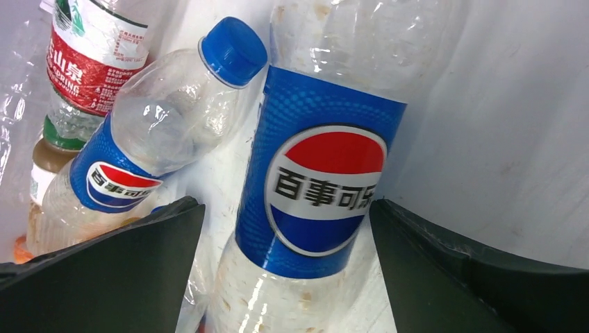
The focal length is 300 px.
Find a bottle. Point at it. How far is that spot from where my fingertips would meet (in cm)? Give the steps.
Where the fingertips would meet: pixel (286, 203), depth ≈ 14.9 cm
Bottle: pixel (166, 124), depth ≈ 17.1 cm
Forward = object depth − fingertip depth = 17.1 − 14.9 = 2.2 cm
Right of the fingertips ≈ -6.9 cm
Down from the fingertips ≈ -4.2 cm
Distance = √(forward² + right² + down²) = √(2.2² + (-6.9)² + (-4.2)²) = 8.4 cm
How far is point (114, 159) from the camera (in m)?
0.181
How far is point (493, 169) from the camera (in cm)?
12.2
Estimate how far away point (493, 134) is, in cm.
12.0
